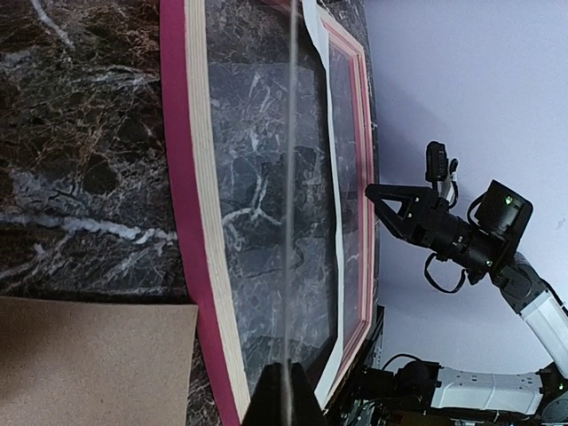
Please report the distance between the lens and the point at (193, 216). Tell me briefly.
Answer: Maybe 14.0 cm.
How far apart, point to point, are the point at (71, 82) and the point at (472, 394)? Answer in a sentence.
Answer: I get 57.6 cm.
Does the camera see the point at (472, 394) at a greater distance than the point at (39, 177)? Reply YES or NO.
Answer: YES
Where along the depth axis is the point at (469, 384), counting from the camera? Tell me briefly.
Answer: Around 36.2 cm.
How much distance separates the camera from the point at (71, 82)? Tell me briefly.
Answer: Roughly 9.4 cm.
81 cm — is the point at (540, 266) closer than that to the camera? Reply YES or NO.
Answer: YES
